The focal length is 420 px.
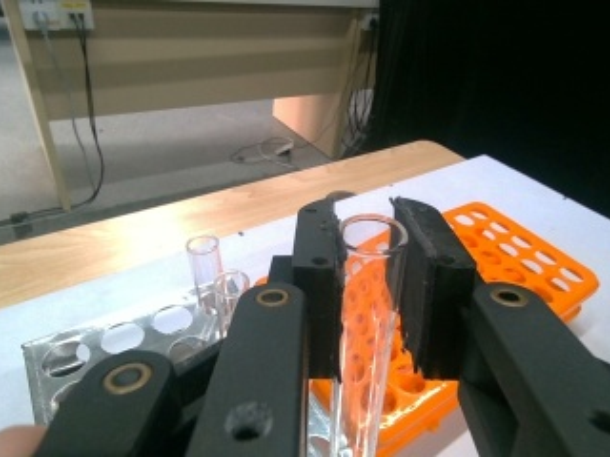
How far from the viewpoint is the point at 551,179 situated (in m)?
1.108

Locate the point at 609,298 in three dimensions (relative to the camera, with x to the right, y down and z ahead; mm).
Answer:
(279, 64, 366)

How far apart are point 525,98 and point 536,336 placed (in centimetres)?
127.8

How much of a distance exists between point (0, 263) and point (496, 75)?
1.273m

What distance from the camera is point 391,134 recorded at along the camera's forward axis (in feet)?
4.923

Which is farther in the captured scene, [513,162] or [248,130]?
[248,130]

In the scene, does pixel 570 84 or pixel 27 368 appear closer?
pixel 27 368

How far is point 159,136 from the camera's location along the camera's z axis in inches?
80.25

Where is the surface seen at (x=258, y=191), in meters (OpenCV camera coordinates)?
(-0.054, -0.043, 0.487)

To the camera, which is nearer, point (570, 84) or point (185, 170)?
point (570, 84)

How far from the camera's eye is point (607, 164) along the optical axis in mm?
978

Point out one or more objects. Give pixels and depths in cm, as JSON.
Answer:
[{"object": "test tube", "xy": [363, 322], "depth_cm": 9.0}]

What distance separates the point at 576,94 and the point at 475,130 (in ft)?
1.060

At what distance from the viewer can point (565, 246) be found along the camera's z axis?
1.395 feet

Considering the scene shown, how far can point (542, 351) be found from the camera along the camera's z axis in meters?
0.060

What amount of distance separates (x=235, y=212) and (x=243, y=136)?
1760 millimetres

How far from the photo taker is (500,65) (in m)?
1.182

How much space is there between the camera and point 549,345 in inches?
2.39
